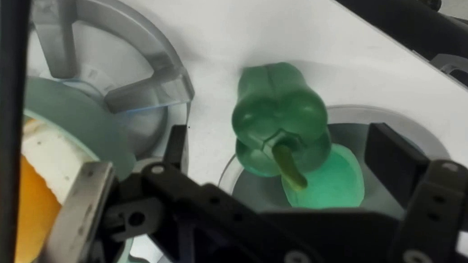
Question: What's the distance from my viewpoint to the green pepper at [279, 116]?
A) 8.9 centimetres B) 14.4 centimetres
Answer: B)

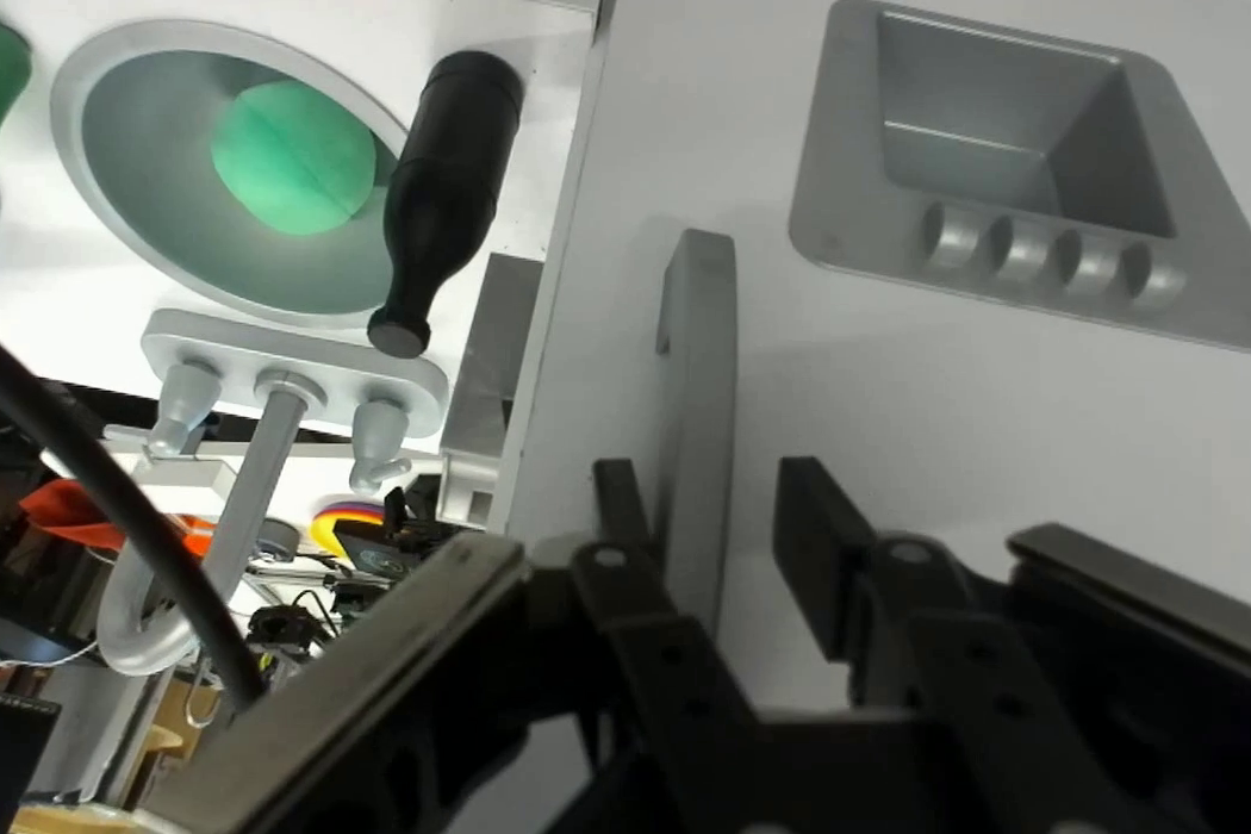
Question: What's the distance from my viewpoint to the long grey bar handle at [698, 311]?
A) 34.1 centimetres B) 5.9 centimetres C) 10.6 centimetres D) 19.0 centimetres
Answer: D)

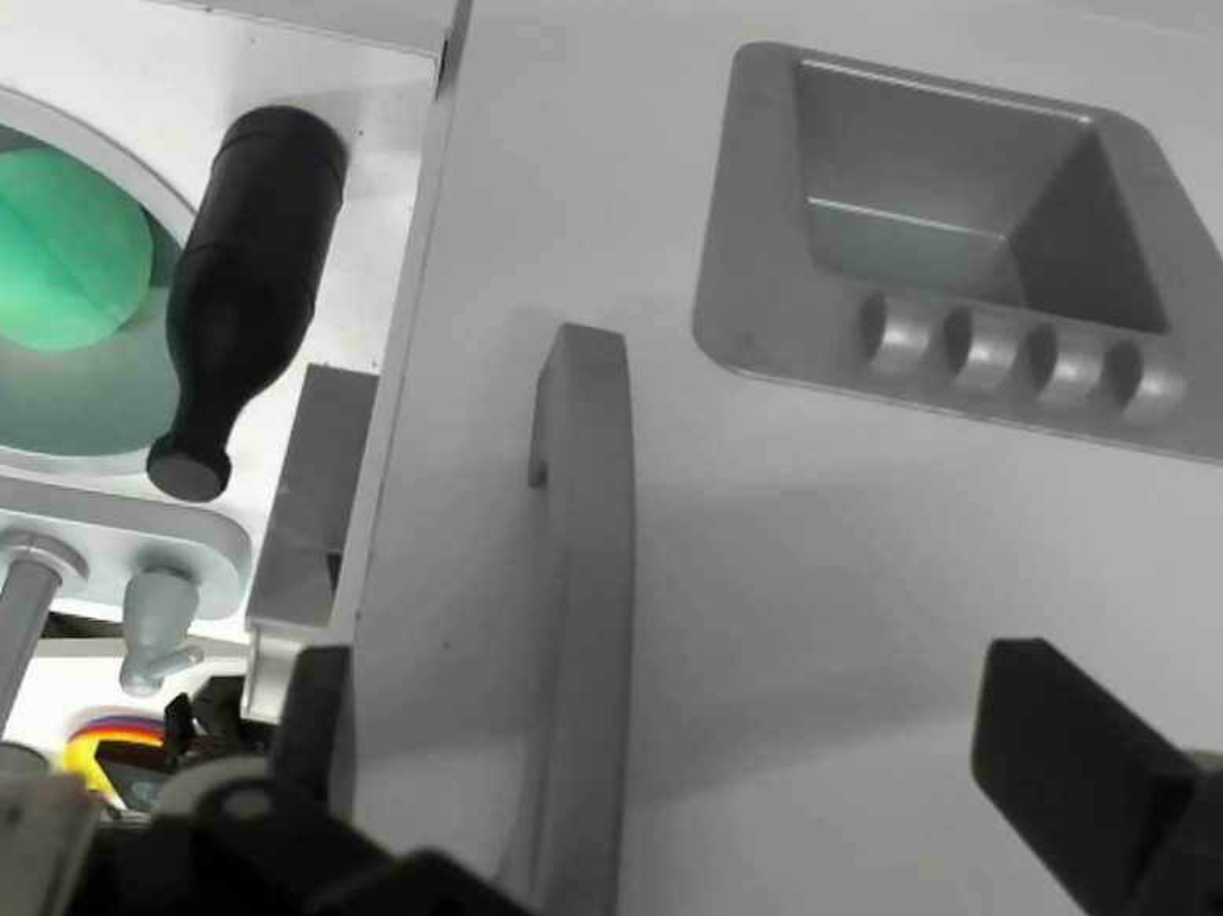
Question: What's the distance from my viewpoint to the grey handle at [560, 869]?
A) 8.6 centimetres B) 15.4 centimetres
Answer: B)

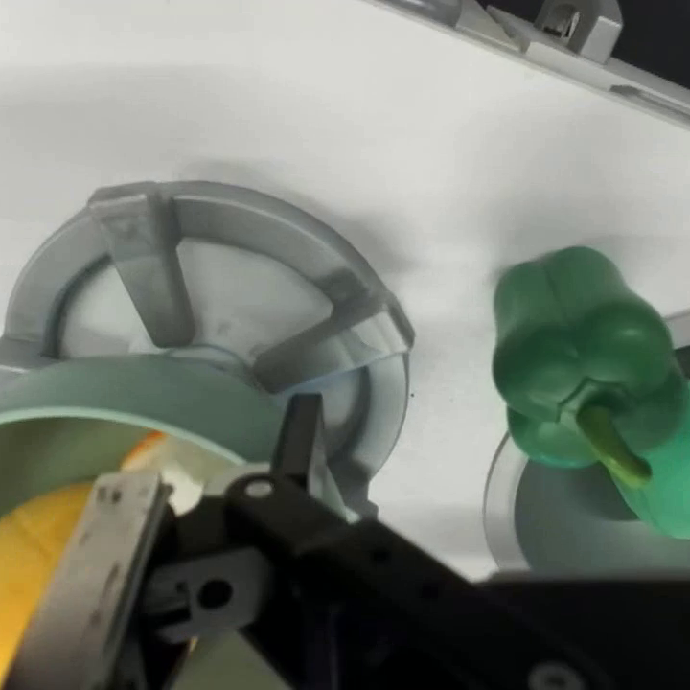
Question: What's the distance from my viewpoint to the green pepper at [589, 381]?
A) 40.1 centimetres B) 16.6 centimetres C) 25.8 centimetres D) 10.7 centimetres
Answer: B)

